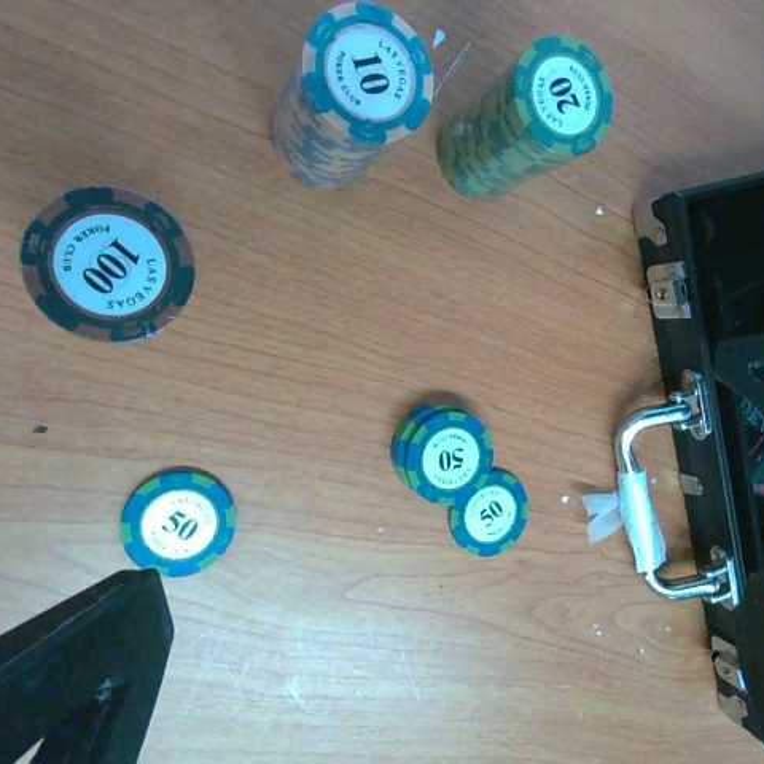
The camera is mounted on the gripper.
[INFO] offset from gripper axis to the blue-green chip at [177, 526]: left by 102mm, down by 73mm
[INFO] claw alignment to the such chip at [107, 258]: left by 88mm, up by 34mm
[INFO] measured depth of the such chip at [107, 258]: 157mm
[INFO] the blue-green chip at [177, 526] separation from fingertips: 170mm
